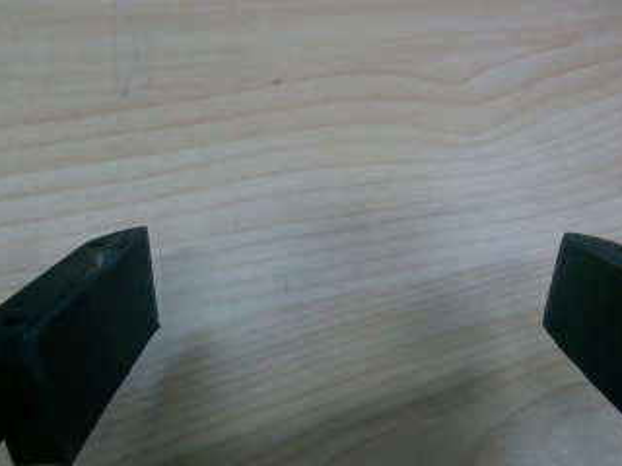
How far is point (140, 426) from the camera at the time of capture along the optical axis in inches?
3.93

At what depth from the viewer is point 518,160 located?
0.465 feet

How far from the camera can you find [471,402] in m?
0.104

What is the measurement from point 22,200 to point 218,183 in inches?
2.37

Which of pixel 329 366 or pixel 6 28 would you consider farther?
pixel 6 28

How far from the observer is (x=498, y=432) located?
0.101m

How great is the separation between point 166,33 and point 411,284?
0.449 feet

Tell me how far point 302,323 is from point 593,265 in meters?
0.068

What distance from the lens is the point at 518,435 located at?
3.96 inches

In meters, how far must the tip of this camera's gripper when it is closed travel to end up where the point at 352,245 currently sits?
0.012

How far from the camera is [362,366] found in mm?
108

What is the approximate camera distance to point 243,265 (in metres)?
0.121

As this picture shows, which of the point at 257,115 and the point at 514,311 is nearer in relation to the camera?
the point at 514,311

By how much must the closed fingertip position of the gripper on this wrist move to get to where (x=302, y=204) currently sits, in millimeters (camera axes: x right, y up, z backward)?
(-12, 16, -18)

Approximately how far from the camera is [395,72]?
0.528ft

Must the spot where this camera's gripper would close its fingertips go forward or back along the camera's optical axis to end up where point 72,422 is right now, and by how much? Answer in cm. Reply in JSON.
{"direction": "back", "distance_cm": 4.8}

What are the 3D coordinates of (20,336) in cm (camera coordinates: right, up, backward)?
(-3.9, -1.4, -5.7)

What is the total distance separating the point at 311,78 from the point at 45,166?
96 mm

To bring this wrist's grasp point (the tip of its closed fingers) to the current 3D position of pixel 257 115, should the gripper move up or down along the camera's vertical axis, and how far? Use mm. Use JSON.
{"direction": "up", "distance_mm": 49}

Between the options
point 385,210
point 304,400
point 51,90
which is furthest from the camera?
point 51,90

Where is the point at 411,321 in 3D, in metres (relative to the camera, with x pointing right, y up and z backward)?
(0.027, -0.024, -0.114)

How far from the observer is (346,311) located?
115mm

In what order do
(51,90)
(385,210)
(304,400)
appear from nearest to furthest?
(304,400) → (385,210) → (51,90)

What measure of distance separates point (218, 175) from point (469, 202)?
8.0 cm

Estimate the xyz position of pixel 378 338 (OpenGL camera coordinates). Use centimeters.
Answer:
(1.8, -2.8, -11.1)

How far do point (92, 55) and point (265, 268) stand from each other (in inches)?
4.48

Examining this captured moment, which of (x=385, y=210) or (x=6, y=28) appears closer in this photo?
(x=385, y=210)
